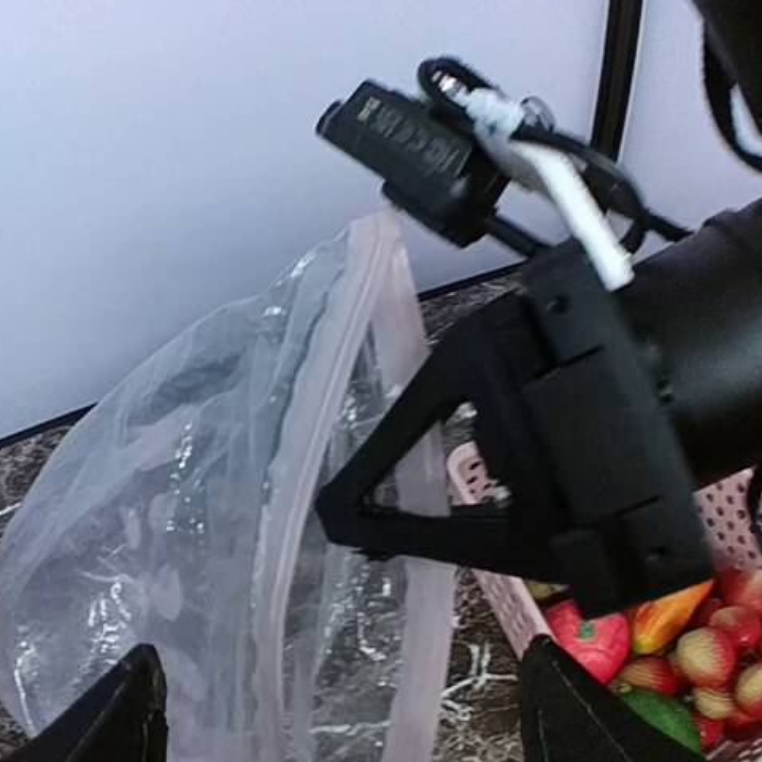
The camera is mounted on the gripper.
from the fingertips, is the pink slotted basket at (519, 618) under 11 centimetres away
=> No.
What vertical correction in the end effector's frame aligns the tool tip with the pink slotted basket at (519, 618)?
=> Down by 16.9 centimetres.
